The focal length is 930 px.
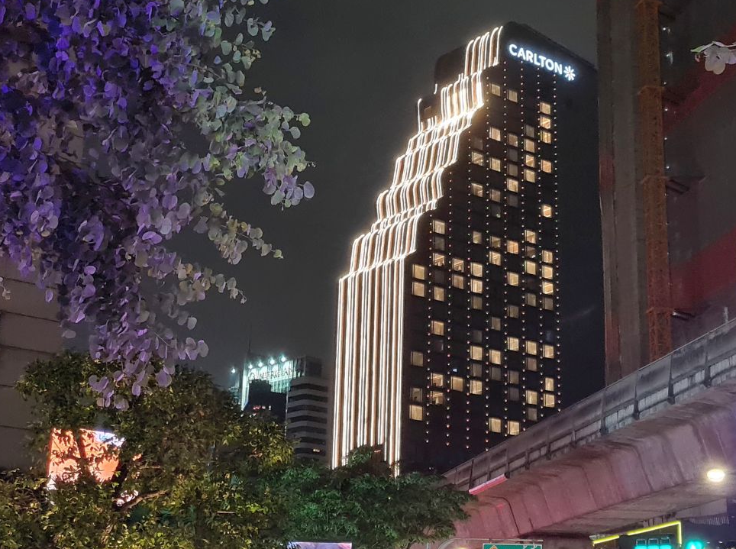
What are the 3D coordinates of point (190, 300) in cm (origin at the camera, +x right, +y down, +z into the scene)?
(-147, 22, 772)

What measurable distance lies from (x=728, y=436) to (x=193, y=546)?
20290 mm

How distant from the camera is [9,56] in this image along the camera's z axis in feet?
23.7

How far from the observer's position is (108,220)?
7512 mm

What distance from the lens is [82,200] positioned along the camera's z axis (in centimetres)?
748

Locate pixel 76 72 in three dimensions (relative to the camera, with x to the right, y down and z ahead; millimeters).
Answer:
(-2164, -1503, 6910)

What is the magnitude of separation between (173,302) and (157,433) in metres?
7.01

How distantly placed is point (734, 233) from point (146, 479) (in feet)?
159

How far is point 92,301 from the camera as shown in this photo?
751 cm

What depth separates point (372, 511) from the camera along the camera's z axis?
36755mm

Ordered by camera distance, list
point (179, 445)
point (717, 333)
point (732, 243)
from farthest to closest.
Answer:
point (732, 243), point (717, 333), point (179, 445)

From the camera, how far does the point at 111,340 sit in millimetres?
7521

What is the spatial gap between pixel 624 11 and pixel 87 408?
7209cm

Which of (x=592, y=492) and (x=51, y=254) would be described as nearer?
(x=51, y=254)

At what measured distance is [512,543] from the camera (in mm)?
32990

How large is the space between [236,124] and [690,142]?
215ft

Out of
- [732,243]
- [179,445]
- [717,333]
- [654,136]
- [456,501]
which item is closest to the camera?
[179,445]

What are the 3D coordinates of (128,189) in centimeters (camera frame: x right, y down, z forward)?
(-183, -65, 711)

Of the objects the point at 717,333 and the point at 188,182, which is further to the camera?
the point at 717,333

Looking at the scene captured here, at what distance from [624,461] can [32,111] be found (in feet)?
102

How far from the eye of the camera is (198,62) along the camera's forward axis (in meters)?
7.40

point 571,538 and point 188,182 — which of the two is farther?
point 571,538

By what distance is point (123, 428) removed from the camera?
560 inches
